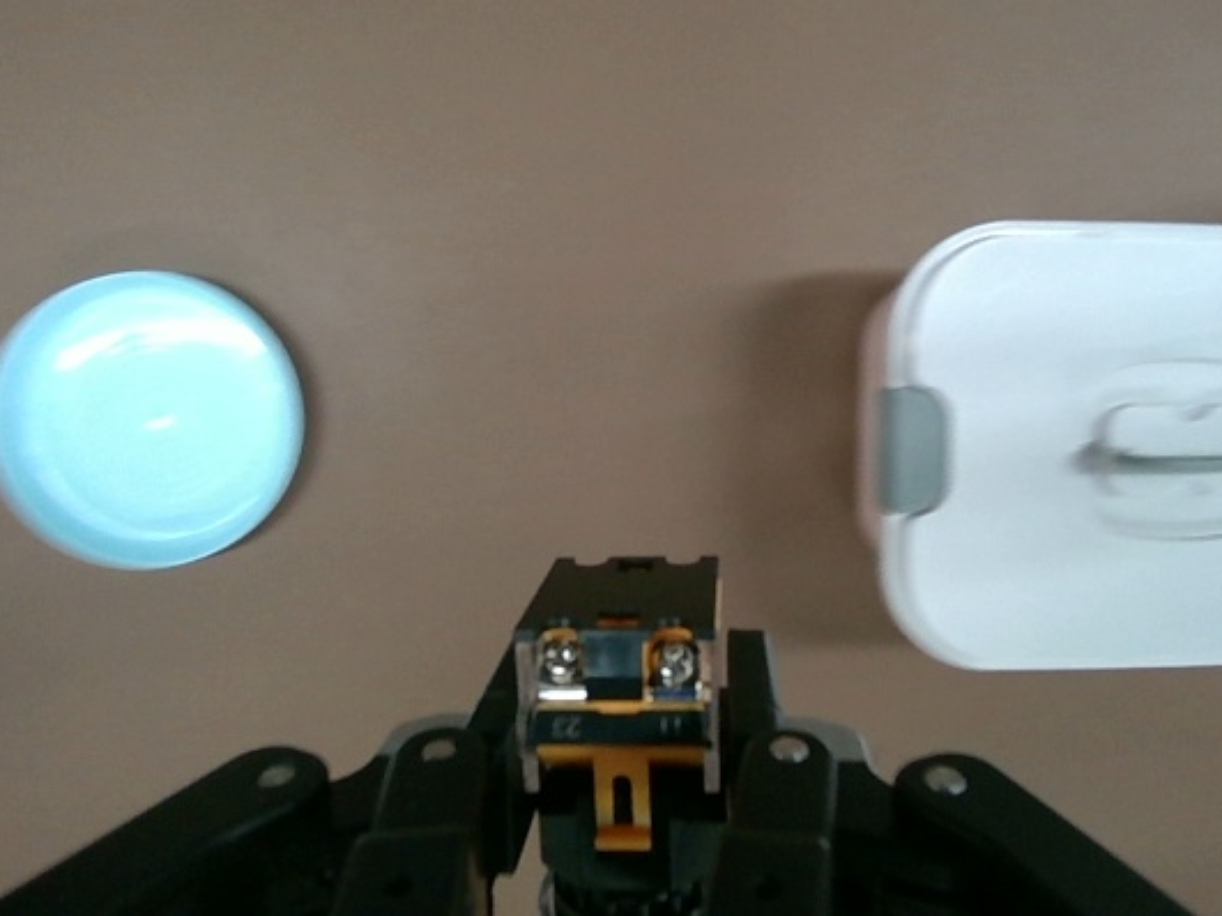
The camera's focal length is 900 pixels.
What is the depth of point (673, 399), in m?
0.596
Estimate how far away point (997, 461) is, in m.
0.460
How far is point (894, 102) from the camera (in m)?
0.599
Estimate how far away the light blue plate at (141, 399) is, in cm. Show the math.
True size ≈ 18.5 cm
Opposite edges: (141, 272), (141, 567)
Size in pixels = 567 - 272 = 295 px
Distance from the camera = focal length × true size / size in pixels = 900 × 18.5 / 295 = 56.4 cm
